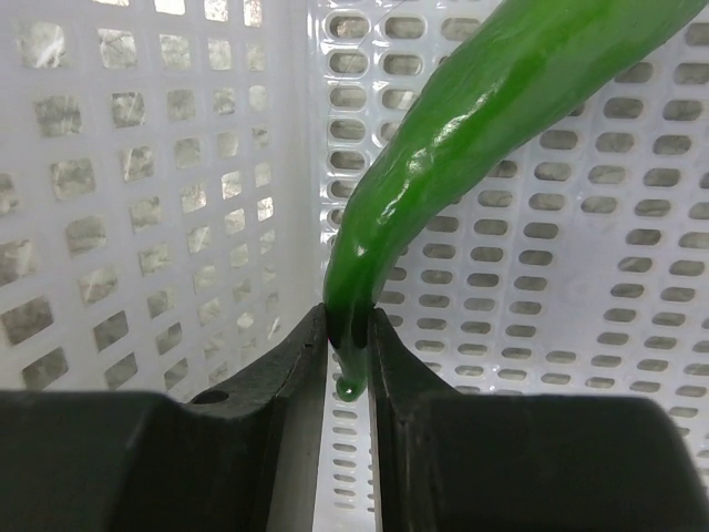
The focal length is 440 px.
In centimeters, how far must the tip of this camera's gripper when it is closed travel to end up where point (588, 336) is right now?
8.5

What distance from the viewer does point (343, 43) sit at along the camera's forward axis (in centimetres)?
12.5

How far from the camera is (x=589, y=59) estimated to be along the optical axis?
0.289 feet

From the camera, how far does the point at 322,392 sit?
121 mm

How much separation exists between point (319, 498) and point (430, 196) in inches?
6.40

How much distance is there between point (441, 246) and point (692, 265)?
80 mm

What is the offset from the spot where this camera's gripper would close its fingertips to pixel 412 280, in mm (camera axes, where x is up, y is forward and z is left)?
(12, 3, -23)

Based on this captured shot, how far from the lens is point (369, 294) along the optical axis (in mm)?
129

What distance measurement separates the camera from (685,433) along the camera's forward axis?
0.541 ft

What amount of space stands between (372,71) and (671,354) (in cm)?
14.0

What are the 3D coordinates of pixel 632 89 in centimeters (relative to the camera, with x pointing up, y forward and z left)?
(4.9, 12.1, -7.5)

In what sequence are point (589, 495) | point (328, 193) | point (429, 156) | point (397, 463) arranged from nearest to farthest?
point (589, 495), point (397, 463), point (429, 156), point (328, 193)

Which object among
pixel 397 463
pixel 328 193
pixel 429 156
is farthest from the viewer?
pixel 328 193

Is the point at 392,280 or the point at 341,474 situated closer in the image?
the point at 392,280

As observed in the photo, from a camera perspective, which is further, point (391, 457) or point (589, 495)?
point (391, 457)

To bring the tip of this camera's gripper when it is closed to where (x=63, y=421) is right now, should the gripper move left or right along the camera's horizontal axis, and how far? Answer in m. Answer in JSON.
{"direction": "left", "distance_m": 0.017}

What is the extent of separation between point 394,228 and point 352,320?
35mm

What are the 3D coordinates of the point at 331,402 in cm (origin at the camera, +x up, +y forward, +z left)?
(-5.7, 17.9, 1.3)

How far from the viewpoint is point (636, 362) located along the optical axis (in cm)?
15.5

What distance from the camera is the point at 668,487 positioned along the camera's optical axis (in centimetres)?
2.9

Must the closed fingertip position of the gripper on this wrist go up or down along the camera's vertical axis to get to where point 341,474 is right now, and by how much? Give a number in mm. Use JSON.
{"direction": "down", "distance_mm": 77}

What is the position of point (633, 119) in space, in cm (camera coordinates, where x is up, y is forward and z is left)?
(4.1, 12.4, -7.8)

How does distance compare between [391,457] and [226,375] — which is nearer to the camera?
[391,457]

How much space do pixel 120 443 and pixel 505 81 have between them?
0.303ft

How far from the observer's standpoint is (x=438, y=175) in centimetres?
10.4

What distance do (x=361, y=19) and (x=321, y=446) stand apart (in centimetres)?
16.4

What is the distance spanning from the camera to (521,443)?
3.1 centimetres
